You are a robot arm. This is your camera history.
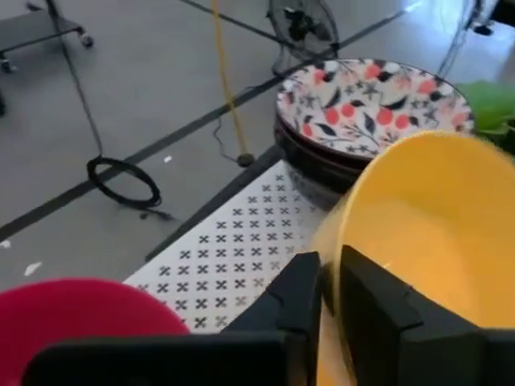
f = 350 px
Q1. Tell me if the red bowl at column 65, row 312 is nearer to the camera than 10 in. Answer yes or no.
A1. yes

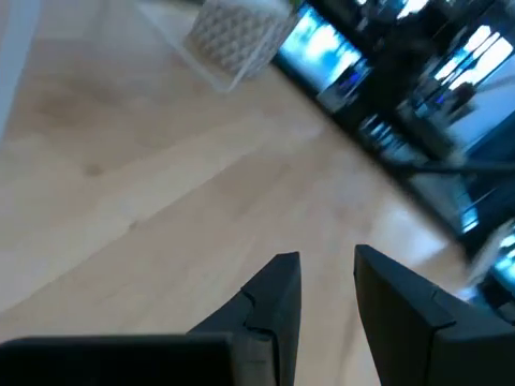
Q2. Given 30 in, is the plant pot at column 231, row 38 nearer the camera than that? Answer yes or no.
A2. yes

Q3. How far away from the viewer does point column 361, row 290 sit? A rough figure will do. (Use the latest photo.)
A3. 4 in from the camera.

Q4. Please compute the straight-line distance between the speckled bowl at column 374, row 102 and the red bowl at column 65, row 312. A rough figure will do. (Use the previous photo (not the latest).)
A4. It's about 9 in.

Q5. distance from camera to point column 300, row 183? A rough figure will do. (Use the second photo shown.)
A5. It's about 17 in away.

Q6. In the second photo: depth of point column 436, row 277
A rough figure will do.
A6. Approximately 20 in.

